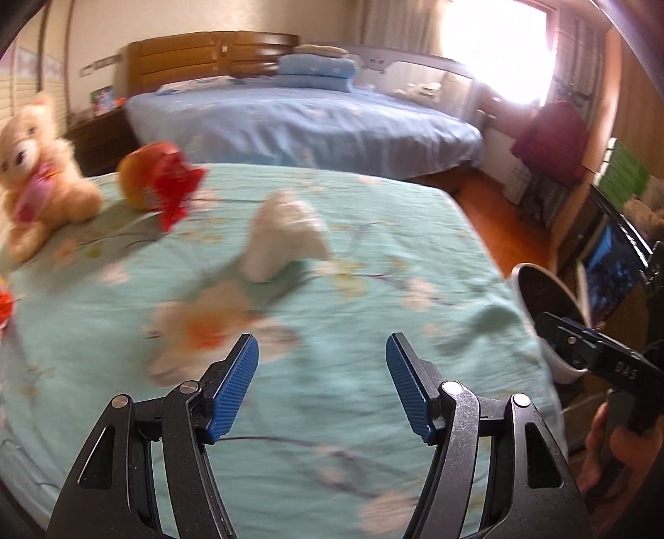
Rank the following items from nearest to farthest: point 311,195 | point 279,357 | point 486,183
point 279,357 → point 311,195 → point 486,183

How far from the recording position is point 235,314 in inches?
7.18

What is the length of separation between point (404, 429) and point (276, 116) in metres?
0.56

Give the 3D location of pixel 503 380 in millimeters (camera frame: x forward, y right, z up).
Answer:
(156, 150, -88)

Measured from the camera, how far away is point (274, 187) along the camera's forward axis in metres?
0.32

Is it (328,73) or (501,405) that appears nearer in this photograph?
(501,405)

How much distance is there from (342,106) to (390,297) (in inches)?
24.05

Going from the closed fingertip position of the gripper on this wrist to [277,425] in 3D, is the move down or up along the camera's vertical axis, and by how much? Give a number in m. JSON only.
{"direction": "down", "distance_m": 0.054}

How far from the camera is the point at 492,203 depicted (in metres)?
1.67

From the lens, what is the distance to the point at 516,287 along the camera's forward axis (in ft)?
0.86

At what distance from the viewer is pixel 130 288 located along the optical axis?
0.18 metres

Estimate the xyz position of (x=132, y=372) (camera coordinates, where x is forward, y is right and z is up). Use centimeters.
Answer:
(13.4, -13.1, -7.0)

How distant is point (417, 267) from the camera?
241 millimetres

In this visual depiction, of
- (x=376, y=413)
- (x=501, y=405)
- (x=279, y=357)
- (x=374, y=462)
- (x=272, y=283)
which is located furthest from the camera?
(x=272, y=283)

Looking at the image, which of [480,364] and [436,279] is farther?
[436,279]

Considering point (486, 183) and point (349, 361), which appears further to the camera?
point (486, 183)

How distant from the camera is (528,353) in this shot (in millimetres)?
171

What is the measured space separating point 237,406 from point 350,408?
82mm

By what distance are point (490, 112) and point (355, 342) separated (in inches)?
107.51

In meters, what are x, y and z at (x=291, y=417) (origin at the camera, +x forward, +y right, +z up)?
(0.134, -0.017, -0.086)

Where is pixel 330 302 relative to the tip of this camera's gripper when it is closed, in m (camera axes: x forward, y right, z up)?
(0.071, 0.009, 0.012)

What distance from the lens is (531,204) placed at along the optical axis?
165.4 cm

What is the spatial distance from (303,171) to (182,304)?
0.27 metres

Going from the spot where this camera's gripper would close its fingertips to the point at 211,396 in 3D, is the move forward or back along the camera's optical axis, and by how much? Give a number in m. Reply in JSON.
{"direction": "back", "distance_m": 0.060}

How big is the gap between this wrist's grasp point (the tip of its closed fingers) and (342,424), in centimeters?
5.8

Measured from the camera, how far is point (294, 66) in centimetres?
126.2

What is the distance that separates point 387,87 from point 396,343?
2.32m
